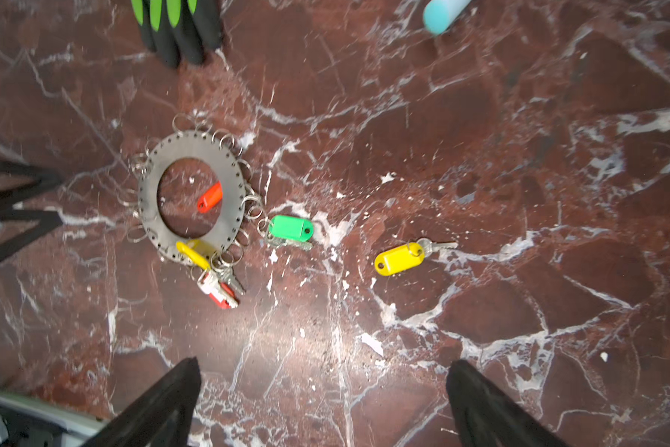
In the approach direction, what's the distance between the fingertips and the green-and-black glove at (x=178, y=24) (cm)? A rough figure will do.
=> 26 centimetres
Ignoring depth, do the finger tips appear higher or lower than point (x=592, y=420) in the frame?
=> higher
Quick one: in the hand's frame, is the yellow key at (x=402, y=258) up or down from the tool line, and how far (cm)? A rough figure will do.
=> down by 5 centimetres
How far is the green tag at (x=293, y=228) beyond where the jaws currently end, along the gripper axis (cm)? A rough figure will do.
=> 17 centimetres
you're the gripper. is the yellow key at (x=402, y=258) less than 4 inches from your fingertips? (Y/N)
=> N
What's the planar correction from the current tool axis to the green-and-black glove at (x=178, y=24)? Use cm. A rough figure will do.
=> left by 14 centimetres, then up by 15 centimetres
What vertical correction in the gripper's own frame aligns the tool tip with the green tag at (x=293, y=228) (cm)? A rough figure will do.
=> down by 3 centimetres
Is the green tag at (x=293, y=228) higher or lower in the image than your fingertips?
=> higher
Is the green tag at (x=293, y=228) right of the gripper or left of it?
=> left
